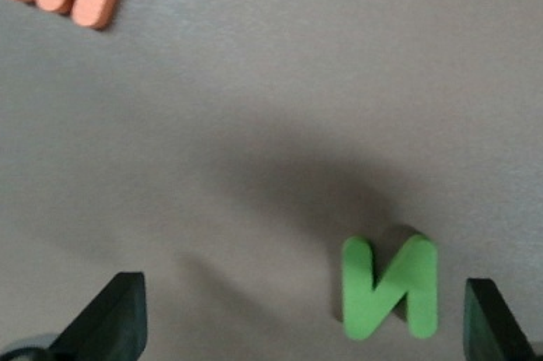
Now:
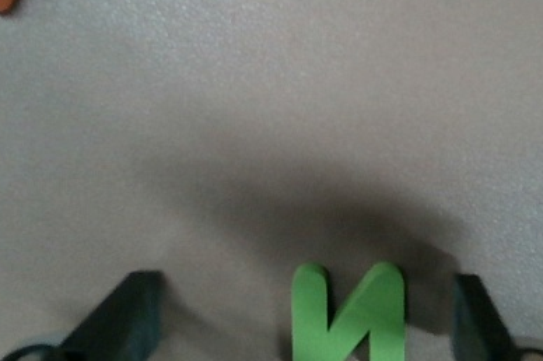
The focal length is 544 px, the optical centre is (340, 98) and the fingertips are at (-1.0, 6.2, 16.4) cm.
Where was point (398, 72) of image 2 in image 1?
[429, 75]
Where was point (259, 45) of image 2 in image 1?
[313, 53]
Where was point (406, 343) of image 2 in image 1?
[437, 302]
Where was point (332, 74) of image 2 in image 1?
[374, 77]
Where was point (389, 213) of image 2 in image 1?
[423, 194]
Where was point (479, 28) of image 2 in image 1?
[497, 37]
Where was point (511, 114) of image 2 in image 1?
[525, 109]
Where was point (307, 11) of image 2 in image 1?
[352, 24]
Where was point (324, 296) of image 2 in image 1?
[369, 262]
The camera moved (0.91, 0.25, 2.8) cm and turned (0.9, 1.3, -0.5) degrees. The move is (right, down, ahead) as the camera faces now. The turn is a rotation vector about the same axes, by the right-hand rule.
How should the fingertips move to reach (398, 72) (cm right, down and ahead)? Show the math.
Match in image 1: (429, 75)
Lens distortion: small
Corrected for the turn = (429, 75) rotated by (-0.9, -1.3, 0.5) degrees = (416, 84)
Parallax in x = 416 − 398 = 18 px
Pixels from centre = 416 − 340 = 76 px
Depth = (focal length × move right − pixels from centre × move ahead) ÷ parallax = (544 × 0.91 − 76 × 2.8) ÷ 18 = (495.04 − 212.8) ÷ 18 = 282.24 ÷ 18 = 15.7 cm
Right of the camera = (x − centre x) × depth ÷ focal length = (398 − 340) × 15.7 ÷ 544 = 1.7 cm
Down from the camera = (y − centre y) × depth ÷ focal length = (72 − 98) × 15.7 ÷ 544 = -0.8 cm
Offset = (right, down, depth) − fingertips = (1.7, -0.8, 15.7) − (-1.0, 6.2, 16.4) = (2.7, -7.0, -0.7) cm
Between the fingers? no
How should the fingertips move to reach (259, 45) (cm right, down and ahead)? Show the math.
Match in image 1: (313, 53)
Lens distortion: small
Corrected for the turn = (313, 53) rotated by (-0.9, -1.3, 0.5) degrees = (301, 61)
Parallax in x = 301 − 259 = 42 px
Pixels from centre = 301 − 340 = -39 px
Depth = (focal length × move right − pixels from centre × move ahead) ÷ parallax = (544 × 0.91 − (-39) × 2.8) ÷ 42 = (495.04 − (-109.2)) ÷ 42 = 604.24 ÷ 42 = 14.4 cm
Right of the camera = (x − centre x) × depth ÷ focal length = (259 − 340) × 14.4 ÷ 544 = -2.1 cm
Down from the camera = (y − centre y) × depth ÷ focal length = (45 − 98) × 14.4 ÷ 544 = -1.4 cm
Offset = (right, down, depth) − fingertips = (-2.1, -1.4, 14.4) − (-1.0, 6.2, 16.4) = (-1.1, -7.6, -2.0) cm
Between the fingers? no
